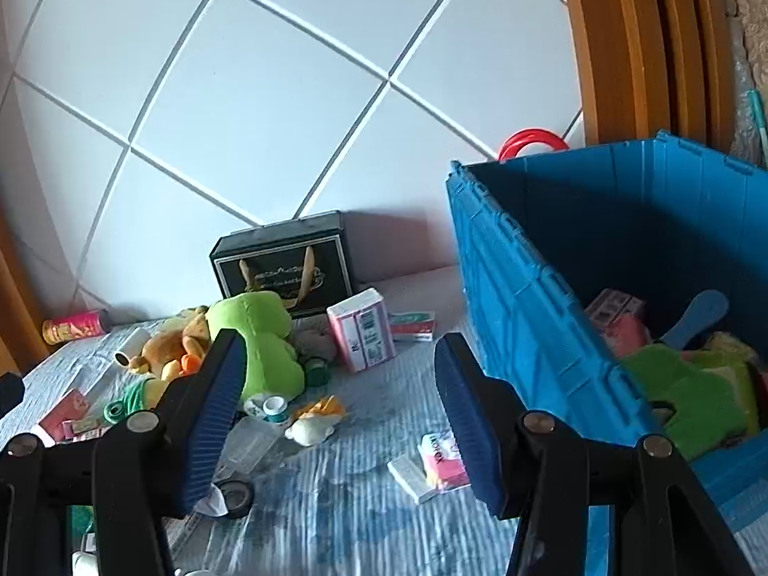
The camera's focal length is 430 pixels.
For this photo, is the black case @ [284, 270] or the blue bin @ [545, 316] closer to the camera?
That would be the blue bin.
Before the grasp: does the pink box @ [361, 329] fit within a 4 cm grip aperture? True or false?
False
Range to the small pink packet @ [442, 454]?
Close to 44.4 cm.
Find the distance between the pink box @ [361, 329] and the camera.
The camera is 67.0 cm from the pink box @ [361, 329].
